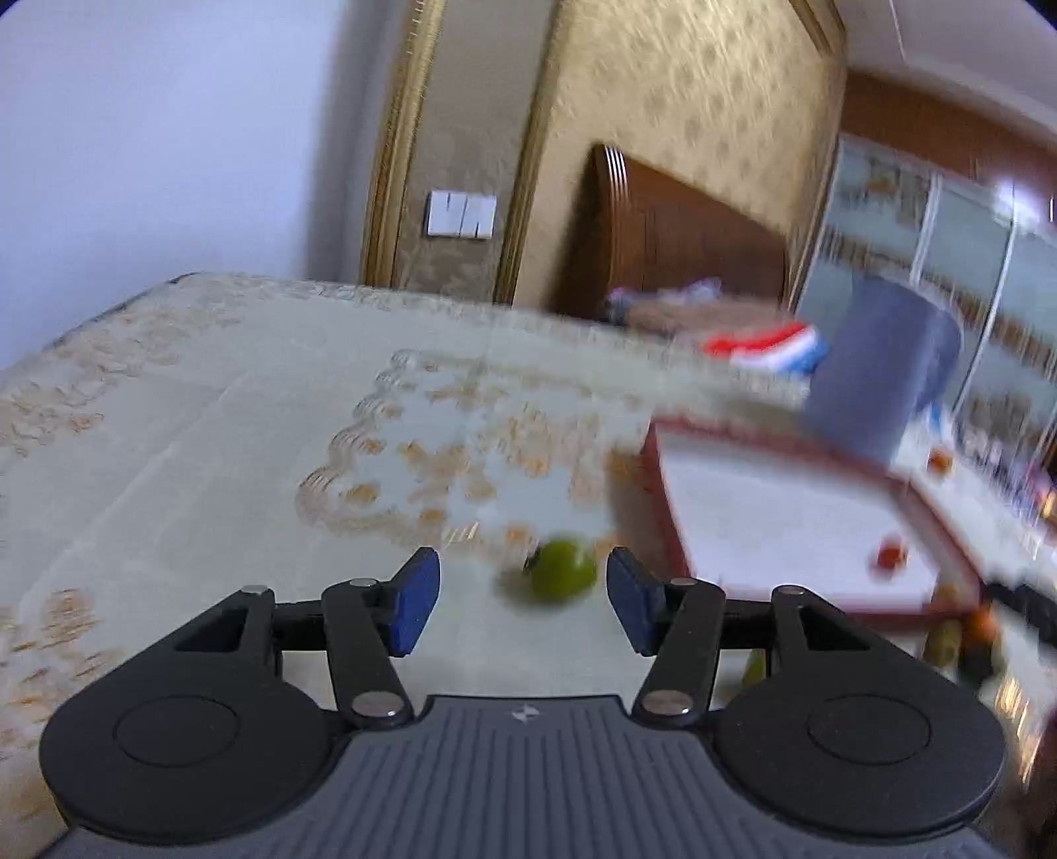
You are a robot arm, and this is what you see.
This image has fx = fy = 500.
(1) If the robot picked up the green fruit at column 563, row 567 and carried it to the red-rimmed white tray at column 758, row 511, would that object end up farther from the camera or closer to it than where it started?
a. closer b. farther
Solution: b. farther
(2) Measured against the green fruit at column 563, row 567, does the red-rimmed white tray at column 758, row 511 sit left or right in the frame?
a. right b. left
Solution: a. right
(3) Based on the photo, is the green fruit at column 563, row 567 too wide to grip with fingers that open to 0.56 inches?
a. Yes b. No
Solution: a. Yes
